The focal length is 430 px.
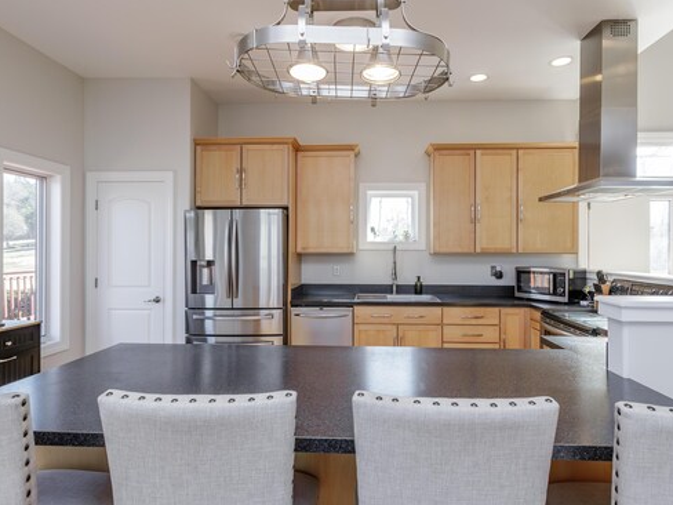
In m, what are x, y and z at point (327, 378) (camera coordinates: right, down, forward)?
(-0.03, 0.43, 1.45)

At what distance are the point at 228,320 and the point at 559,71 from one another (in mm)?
3422

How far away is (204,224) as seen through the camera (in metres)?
3.59

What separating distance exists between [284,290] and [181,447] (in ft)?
9.09

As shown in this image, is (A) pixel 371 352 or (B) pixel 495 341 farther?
(B) pixel 495 341

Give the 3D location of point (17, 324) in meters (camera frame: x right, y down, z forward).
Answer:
(-1.98, 0.45, 2.71)

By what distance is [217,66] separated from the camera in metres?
3.48

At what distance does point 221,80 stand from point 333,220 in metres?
1.57

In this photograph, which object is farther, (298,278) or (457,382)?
(298,278)

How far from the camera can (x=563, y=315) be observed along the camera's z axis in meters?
2.98

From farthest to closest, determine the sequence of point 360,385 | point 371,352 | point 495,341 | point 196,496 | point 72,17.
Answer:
point 495,341, point 72,17, point 371,352, point 360,385, point 196,496

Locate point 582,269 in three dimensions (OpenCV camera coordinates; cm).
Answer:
(218, 15, 372)

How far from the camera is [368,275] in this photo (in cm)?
432

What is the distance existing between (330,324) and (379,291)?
84 centimetres

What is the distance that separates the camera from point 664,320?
4.72ft

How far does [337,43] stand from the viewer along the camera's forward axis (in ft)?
4.22

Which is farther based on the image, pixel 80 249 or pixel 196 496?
pixel 80 249

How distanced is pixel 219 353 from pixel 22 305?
2488 mm

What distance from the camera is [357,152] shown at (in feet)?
13.7

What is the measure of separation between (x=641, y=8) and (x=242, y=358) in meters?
2.99

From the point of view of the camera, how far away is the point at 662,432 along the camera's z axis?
81 centimetres

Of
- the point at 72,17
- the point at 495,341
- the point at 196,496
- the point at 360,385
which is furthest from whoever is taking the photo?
the point at 495,341

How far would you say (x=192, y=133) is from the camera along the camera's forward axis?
377 cm
